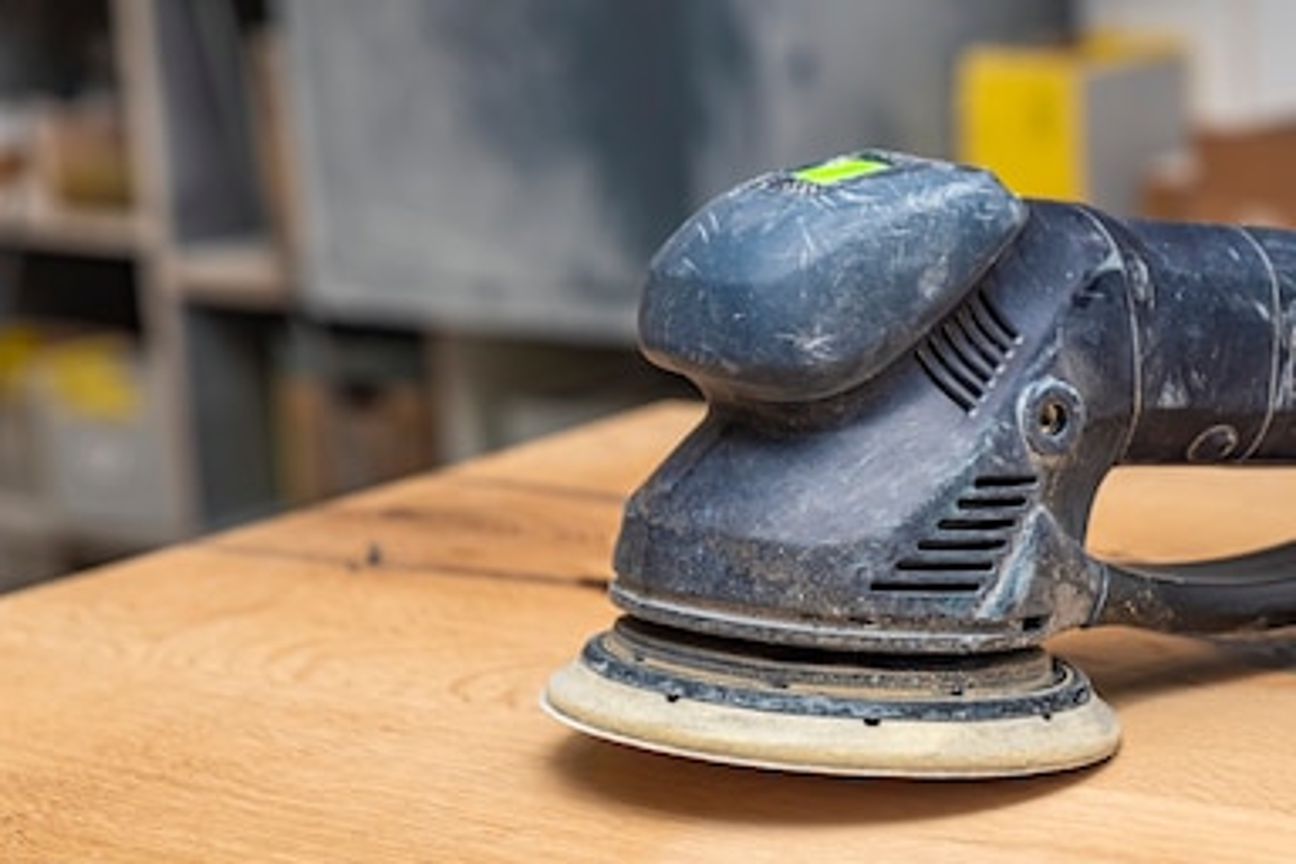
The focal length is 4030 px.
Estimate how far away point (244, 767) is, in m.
1.14
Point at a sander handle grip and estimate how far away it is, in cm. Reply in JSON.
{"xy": [1263, 585], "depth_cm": 119.7}
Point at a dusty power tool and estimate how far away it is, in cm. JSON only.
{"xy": [1010, 426], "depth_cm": 109.9}
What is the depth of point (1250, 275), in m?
1.17
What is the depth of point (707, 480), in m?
1.10
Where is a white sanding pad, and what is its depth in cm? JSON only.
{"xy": [828, 737], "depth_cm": 107.9}
